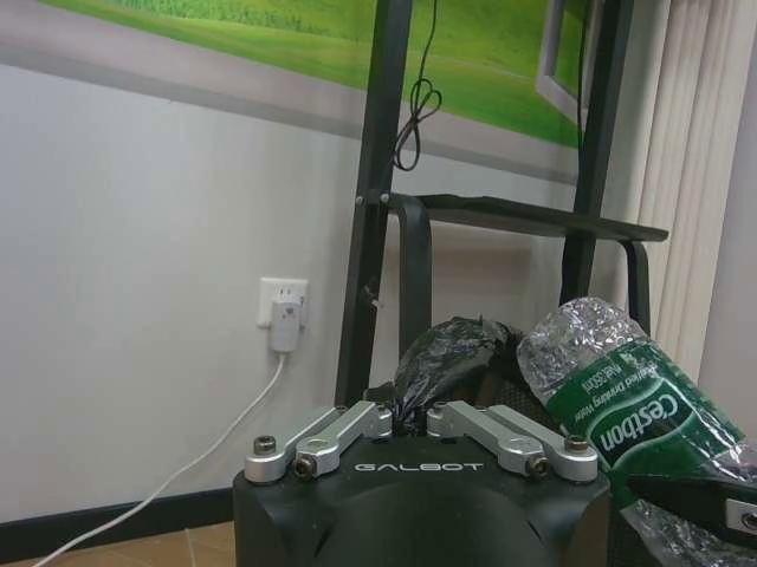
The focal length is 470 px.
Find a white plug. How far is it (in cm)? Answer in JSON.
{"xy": [285, 307], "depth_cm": 78.5}
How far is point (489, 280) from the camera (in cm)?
102.4
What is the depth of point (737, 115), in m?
1.130
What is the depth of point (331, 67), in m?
0.790
